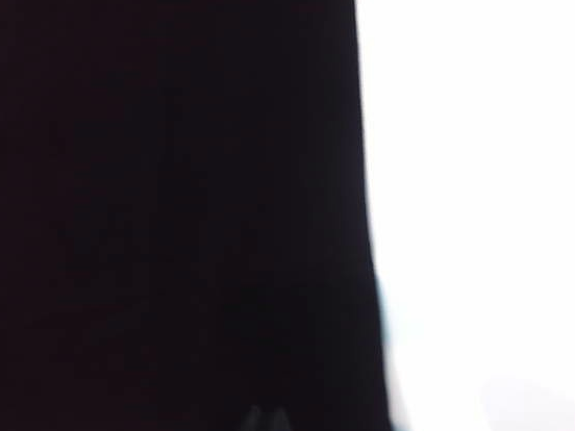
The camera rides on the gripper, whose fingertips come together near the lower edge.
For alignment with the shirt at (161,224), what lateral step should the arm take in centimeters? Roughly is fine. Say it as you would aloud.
seven centimetres left
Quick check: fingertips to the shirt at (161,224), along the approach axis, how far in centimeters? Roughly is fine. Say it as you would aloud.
fourteen centimetres
